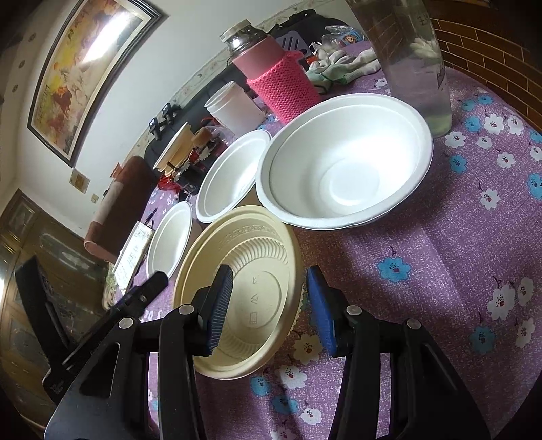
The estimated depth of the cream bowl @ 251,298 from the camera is seven inches.
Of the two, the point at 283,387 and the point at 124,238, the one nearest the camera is the point at 283,387.
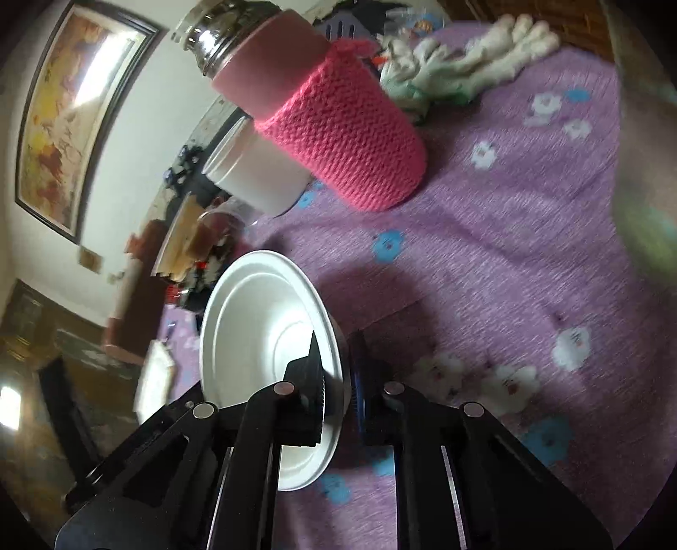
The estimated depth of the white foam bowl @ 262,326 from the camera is seven inches.
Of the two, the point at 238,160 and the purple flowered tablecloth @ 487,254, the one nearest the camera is the purple flowered tablecloth @ 487,254.
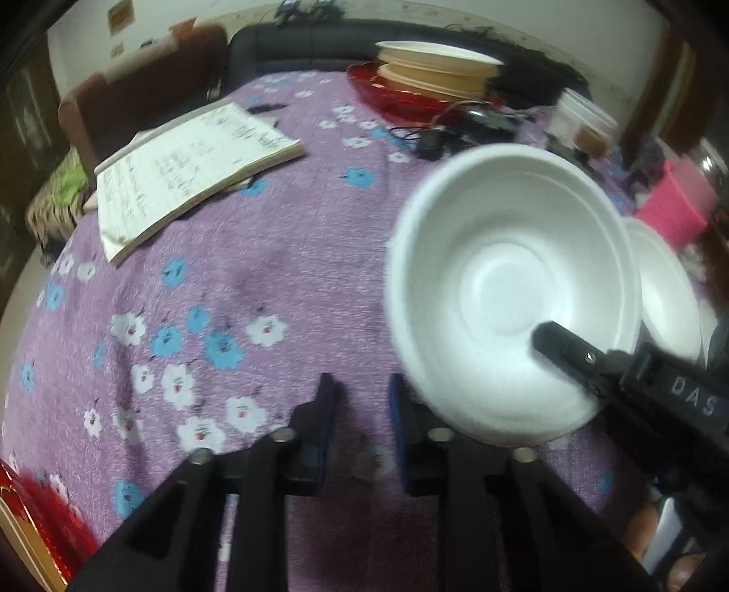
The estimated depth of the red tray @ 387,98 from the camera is nine inches.
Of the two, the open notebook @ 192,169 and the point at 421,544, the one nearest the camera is the point at 421,544.
